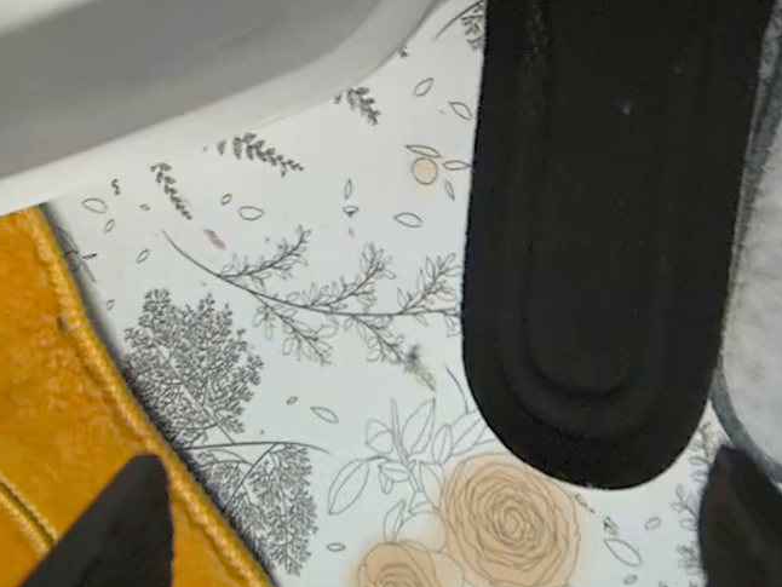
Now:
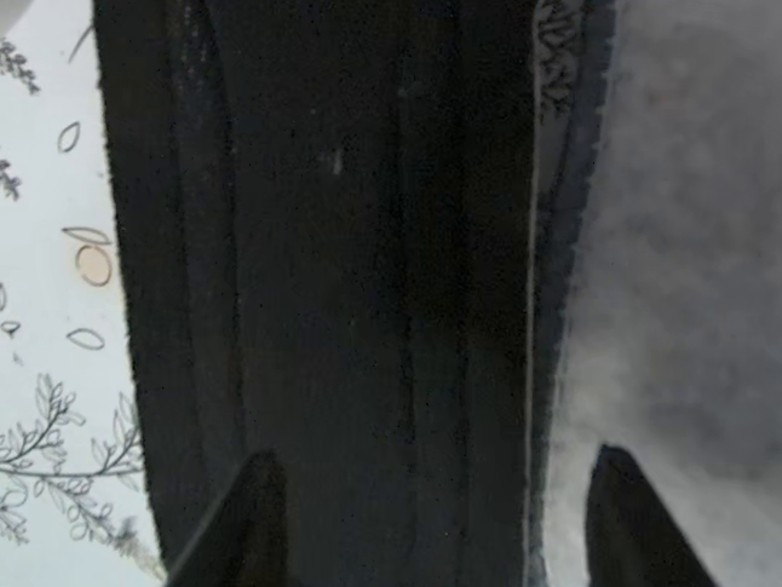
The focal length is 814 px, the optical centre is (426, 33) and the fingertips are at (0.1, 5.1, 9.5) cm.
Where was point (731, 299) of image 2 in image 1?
out of view
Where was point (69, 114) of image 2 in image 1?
[426, 72]
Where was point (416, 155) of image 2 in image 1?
[676, 108]
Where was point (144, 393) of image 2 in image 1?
[470, 248]
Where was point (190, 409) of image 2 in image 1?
[497, 260]
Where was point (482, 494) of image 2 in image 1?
[690, 320]
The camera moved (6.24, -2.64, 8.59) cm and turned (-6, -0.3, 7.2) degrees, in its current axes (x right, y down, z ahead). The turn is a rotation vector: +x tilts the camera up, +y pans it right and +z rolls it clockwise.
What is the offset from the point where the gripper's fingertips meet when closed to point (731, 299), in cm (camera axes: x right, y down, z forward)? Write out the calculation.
Same point in image 1: out of view, so can't triangulate
Estimated depth ≈ 9.7 cm
Right of the camera ≈ 3.6 cm
Down from the camera ≈ 2.9 cm
Offset = (right, down, depth) - fingertips = (3.6, 2.9, 9.7) - (0.1, 5.1, 9.5) = (3.5, -2.2, 0.2) cm
If I closed now, would that point be between the fingertips? no
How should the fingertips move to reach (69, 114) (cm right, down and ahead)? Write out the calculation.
Same point in image 1: (426, 72)
Lens distortion: small
Corrected for the turn = (426, 72) rotated by (6, 0.3, -7.2) degrees = (430, -14)
Shift in x = 430 - 69 = 361 px
Pixels from centre = 430 - 426 = 4 px
Depth = (focal length × move right - pixels from centre × move ahead) / shift = (814 × 6.24 - 4 × 8.59) / 361 = (5079.36 - 34.36) / 361 = 5045 / 361 = 14.0 cm
Right of the camera = (x - centre x) × depth / focal length = (69 - 426) × 14.0 / 814 = -6.1 cm
Down from the camera = (y - centre y) × depth / focal length = (114 - 33) × 14.0 / 814 = 1.4 cm
Offset = (right, down, depth) - fingertips = (-6.1, 1.4, 14.0) - (0.1, 5.1, 9.5) = (-6.2, -3.7, 4.5) cm
If I closed now, would that point be between the fingertips? no
